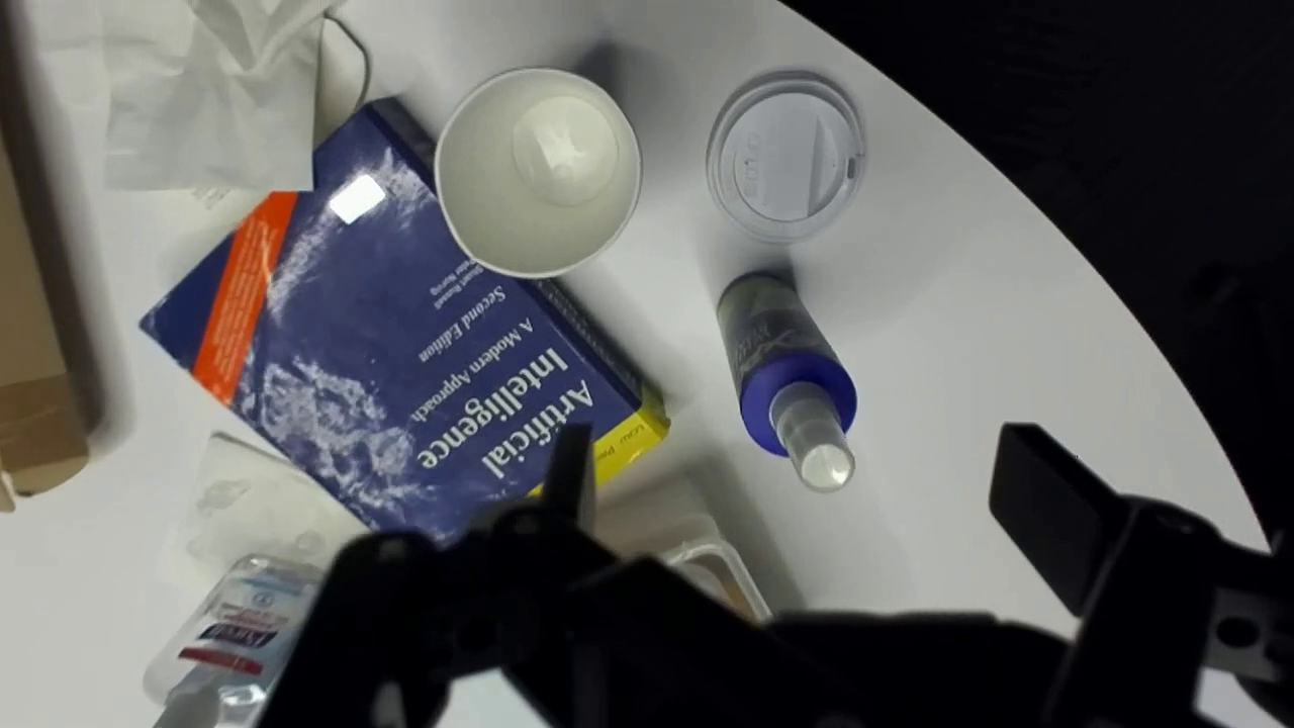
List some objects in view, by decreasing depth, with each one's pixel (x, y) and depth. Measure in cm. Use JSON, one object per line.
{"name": "clear plastic container", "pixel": [670, 522], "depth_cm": 44.6}
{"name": "brown cardboard box", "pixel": [43, 444], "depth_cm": 43.4}
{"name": "hand sanitizer bottle", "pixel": [220, 668], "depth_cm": 42.7}
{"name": "blue textbook", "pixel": [422, 385], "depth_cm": 41.5}
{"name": "white paper cup", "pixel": [538, 170], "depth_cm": 40.1}
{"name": "white plastic cup lid", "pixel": [786, 157], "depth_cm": 39.0}
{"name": "white paper napkin", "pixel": [204, 93], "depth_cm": 38.1}
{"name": "blue spray bottle", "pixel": [798, 401], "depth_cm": 28.9}

